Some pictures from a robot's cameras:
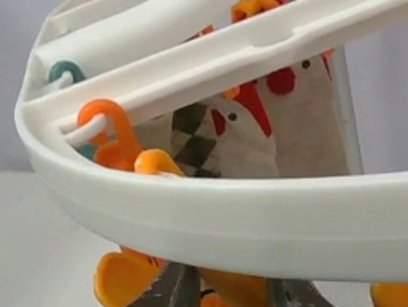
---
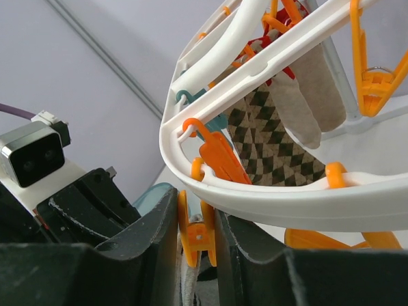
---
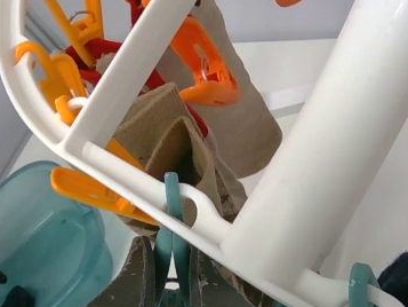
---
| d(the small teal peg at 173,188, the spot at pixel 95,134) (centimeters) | 3.7 |
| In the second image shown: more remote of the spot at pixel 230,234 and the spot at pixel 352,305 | spot at pixel 230,234 |
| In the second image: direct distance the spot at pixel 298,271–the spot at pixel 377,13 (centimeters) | 57.6 |
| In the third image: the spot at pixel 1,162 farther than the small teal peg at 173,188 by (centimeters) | 77.3 |
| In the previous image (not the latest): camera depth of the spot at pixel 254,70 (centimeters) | 15.8 |
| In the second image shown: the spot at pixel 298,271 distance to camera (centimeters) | 3.6 |
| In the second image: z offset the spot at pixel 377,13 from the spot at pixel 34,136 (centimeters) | 25.4 |
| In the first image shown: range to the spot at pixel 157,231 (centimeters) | 12.3 |
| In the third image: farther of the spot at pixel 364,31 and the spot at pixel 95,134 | spot at pixel 95,134 |
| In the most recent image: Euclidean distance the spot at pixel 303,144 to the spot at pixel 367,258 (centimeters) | 37.5 |
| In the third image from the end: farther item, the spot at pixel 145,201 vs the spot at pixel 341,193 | spot at pixel 145,201 |
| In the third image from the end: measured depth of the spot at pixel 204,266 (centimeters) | 12.3 |
